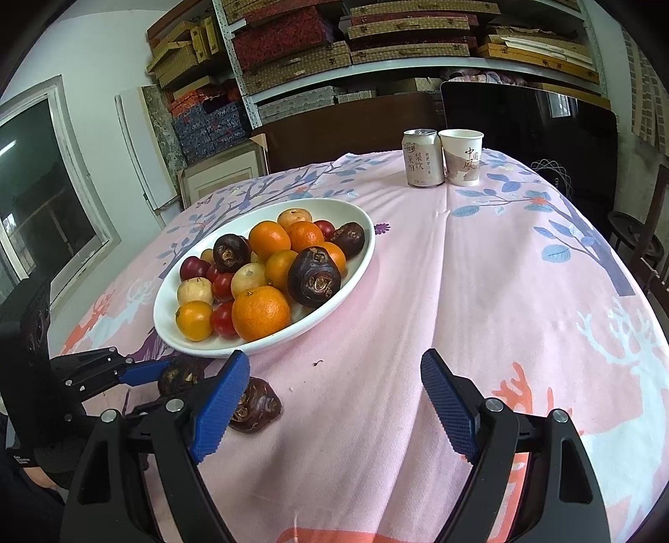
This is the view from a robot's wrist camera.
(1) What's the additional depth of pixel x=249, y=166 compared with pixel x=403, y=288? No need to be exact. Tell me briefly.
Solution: Approximately 95 cm.
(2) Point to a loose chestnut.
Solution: x=255, y=407
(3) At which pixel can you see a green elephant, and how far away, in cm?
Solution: I don't see the green elephant anywhere in the frame.
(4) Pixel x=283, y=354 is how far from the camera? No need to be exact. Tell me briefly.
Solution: About 20 cm from the camera.
